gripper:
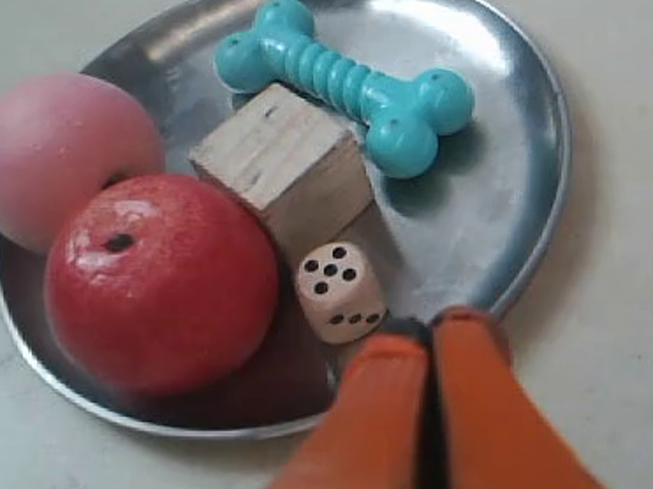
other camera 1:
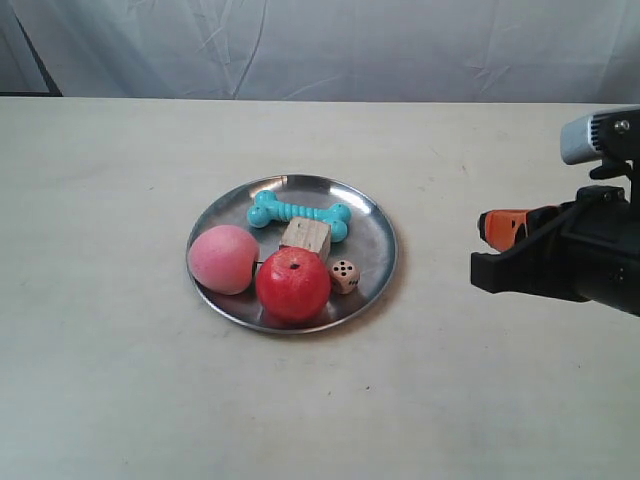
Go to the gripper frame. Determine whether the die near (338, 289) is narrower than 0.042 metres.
yes
